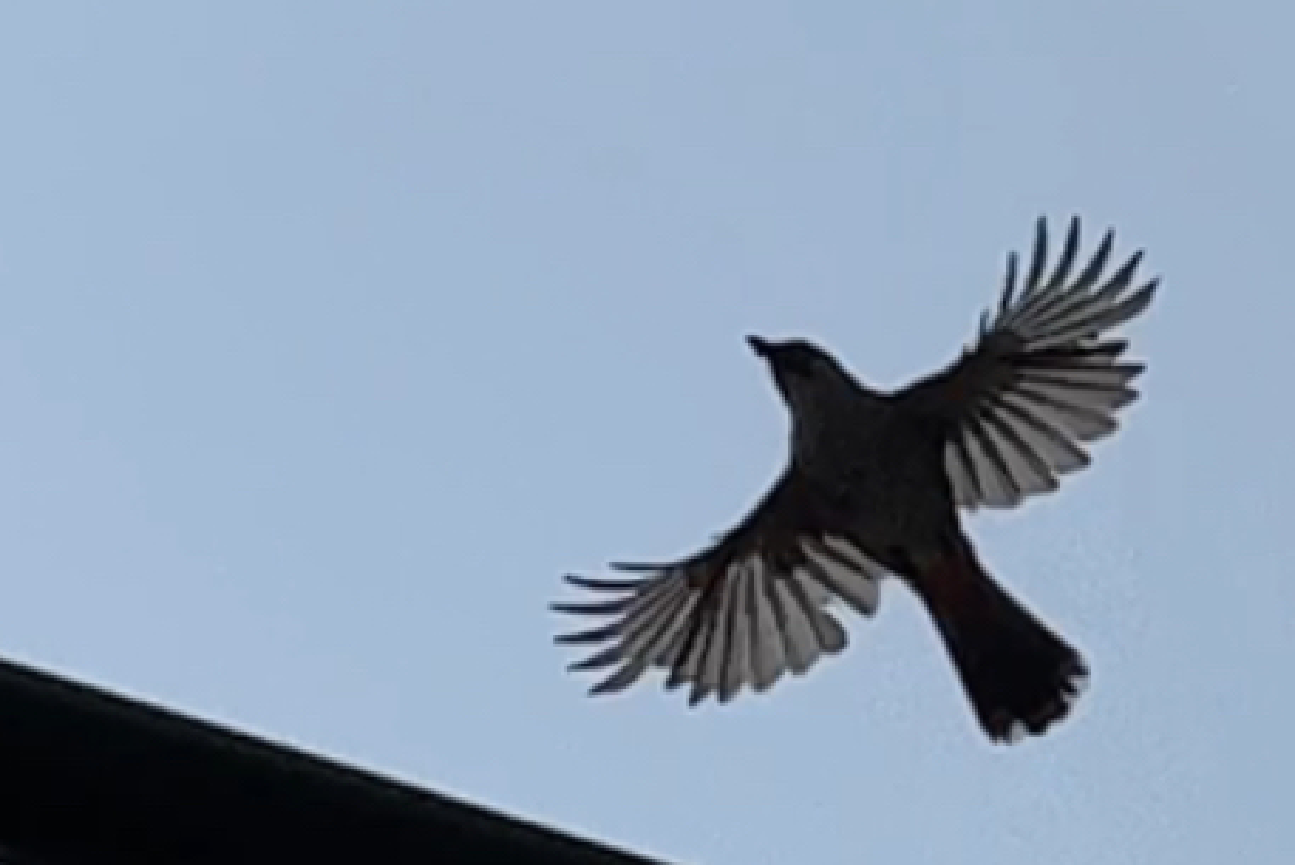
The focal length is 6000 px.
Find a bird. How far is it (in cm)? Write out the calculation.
Position in the image: (891, 506)
Edge pixels: (596, 693), (1151, 296)
Size in pixels = √((1151 - 596)² + (693 - 296)²) = 682 px
Real size ≈ 25.0 cm
Depth = focal length × real size / size in pixels = 6000 × 25.0 / 682 = 219.9 cm
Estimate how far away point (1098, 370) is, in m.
2.121
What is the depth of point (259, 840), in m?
1.149
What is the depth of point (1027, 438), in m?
2.202
